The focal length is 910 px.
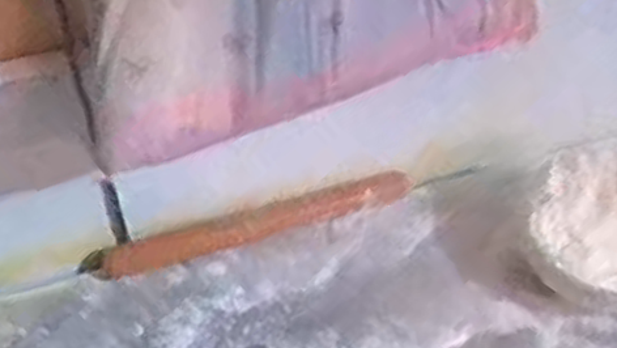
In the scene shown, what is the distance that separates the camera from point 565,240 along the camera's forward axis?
2.430 ft

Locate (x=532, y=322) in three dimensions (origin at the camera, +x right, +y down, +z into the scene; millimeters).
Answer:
(183, 122, 755)

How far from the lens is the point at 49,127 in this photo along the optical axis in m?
0.667

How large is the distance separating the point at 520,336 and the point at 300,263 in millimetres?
192

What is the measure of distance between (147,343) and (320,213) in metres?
0.197

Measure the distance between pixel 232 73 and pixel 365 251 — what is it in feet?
0.913

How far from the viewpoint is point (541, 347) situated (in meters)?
0.741

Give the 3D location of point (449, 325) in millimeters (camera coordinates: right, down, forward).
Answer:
(117, 126, 761)

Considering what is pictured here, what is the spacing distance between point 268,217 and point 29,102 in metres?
0.245

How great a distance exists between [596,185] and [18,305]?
1.614ft

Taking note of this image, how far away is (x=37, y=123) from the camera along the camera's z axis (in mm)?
663

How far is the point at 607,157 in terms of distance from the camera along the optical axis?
2.555ft

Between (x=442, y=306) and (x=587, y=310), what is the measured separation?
0.375ft

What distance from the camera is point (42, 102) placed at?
2.117 ft

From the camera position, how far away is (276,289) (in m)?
0.767

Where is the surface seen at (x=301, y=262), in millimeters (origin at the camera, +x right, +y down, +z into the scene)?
(-6, 77, 789)

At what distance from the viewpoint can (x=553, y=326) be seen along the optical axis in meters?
0.750

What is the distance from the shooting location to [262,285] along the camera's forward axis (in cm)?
76.9
